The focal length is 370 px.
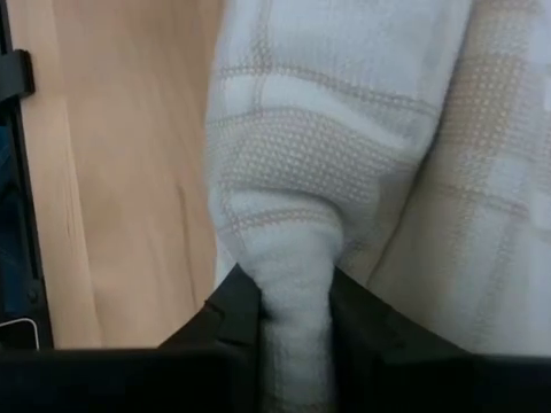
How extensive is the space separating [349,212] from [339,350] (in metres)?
0.04

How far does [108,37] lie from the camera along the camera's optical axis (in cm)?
17.4

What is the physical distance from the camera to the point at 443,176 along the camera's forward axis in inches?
4.35

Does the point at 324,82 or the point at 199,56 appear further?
the point at 199,56

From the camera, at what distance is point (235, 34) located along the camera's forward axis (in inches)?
3.84

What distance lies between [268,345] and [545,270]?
0.267 ft

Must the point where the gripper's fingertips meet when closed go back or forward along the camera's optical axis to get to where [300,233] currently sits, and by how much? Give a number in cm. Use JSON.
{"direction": "back", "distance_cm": 2.1}

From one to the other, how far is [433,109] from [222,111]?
0.191 ft

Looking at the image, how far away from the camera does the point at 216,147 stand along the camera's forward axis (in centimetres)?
9.9

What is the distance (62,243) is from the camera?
0.654 feet

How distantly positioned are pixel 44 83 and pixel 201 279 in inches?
5.76

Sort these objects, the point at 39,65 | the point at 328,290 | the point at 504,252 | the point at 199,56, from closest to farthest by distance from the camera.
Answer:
the point at 328,290 → the point at 504,252 → the point at 199,56 → the point at 39,65

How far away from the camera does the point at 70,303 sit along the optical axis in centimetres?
19.9

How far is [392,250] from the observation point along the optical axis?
0.12 metres

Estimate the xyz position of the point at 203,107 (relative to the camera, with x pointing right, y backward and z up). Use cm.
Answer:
(-2.9, -15.1, 4.0)

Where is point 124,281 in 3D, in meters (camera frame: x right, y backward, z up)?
(-0.074, -0.178, -0.037)

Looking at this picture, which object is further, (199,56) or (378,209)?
(199,56)

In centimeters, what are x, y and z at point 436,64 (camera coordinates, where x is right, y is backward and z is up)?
(4.4, -10.3, 3.8)

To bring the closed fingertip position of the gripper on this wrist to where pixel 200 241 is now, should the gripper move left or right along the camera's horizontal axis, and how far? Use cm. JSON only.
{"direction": "left", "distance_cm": 3.6}

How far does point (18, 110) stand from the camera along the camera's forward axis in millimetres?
213

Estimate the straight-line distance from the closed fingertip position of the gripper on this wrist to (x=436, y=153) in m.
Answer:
0.06

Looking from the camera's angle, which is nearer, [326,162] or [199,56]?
[326,162]

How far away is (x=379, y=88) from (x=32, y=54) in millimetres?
204

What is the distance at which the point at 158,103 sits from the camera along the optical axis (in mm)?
162

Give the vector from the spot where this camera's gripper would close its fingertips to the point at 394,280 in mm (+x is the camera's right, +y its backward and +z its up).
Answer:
(33, -8, -4)

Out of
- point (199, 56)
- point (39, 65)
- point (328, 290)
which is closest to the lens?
point (328, 290)

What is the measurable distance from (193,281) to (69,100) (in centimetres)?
12.0
